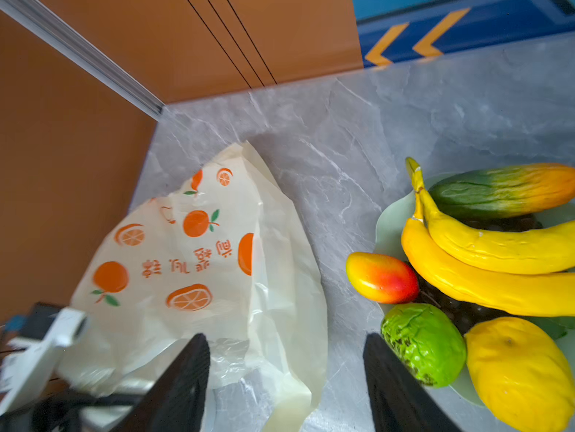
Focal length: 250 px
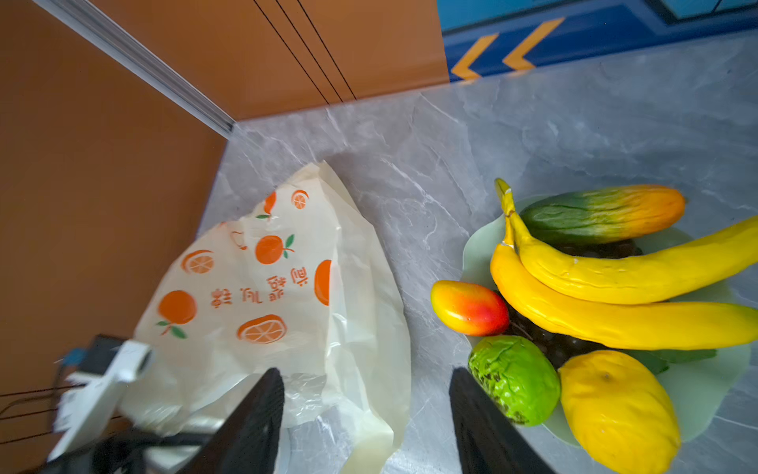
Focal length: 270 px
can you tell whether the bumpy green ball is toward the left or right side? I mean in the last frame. Right
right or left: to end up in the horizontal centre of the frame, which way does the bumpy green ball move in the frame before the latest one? Left
